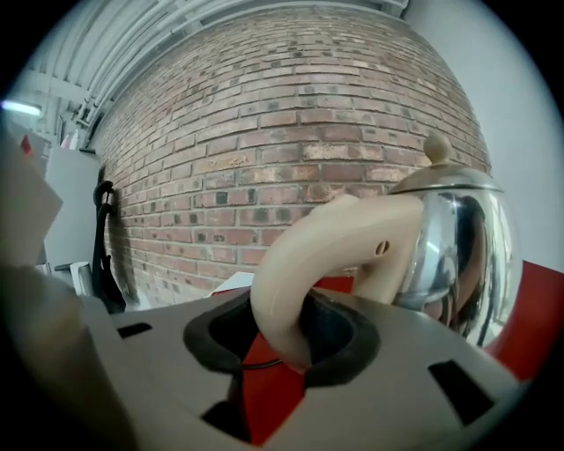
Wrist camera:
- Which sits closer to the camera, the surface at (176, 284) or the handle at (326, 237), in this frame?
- The handle at (326, 237).
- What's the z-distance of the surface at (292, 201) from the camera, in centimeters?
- About 35.4 centimeters.
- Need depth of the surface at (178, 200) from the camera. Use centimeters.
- About 41.4 centimeters.
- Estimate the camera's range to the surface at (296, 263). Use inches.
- About 2.7 inches.
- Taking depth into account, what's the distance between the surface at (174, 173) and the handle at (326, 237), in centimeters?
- About 59.1 centimeters.
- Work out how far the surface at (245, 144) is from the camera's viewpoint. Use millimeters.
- About 362 millimeters.
